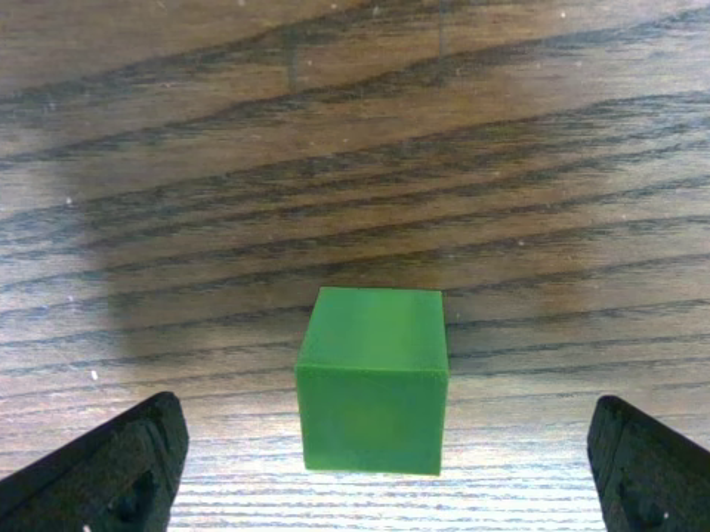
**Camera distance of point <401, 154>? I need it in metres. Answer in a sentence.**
From where the picture was taken, point <401, 154> is about 0.090 m away.

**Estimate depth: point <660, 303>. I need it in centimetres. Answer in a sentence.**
Point <660, 303> appears at a camera distance of 9.8 cm.

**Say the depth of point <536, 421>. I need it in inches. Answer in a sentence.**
The z-distance from the camera to point <536, 421> is 4.6 in.

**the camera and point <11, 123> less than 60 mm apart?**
No.

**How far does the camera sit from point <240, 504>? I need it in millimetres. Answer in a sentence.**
In camera coordinates, point <240, 504> has a depth of 140 mm.

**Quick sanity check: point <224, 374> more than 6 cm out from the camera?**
Yes.

